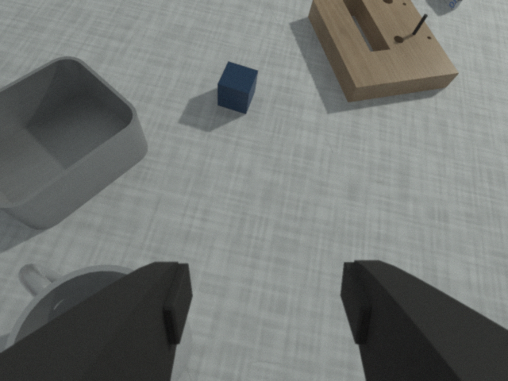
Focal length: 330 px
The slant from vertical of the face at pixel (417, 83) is 0 degrees.
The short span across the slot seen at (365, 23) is 2.6 cm.
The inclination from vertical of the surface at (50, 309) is 0 degrees.
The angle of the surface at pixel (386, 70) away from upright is 90 degrees.
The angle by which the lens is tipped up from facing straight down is 26 degrees.
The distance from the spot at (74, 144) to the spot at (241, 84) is 16.9 cm.
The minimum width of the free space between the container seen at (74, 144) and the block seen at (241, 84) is 8.3 cm.
